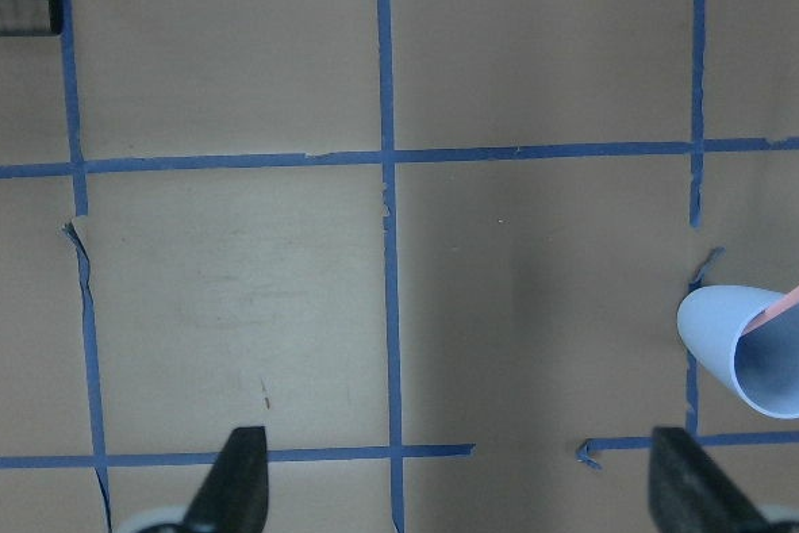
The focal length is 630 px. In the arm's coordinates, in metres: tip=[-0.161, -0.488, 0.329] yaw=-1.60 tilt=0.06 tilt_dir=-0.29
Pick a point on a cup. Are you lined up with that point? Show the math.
Cup: pixel (760, 352)
Spot straight below the gripper: (417, 269)
Offset right in the picture ≈ 0.254 m
Offset up in the picture ≈ -0.064 m
Picture right, in the arm's axes = (cos(yaw), sin(yaw)) = (cos(-1.60), sin(-1.60)) = (-0.029, -1.000)
Picture up, in the arm's axes = (-sin(yaw), cos(yaw)) = (1.000, -0.029)
Move = offset right × picture right + offset up × picture up = 0.254 × (-0.029, -1.000) + (-0.064) × (1.000, -0.029) = (-0.071, -0.252) m
Target = tip + move = (-0.161, -0.488) + (-0.071, -0.252) = (-0.232, -0.740) m
Length of the move = √((-0.071)² + (-0.252)²) = 0.262 m
Lined up (within 0.02 m)? 0.262 ≥ 0.02, so no
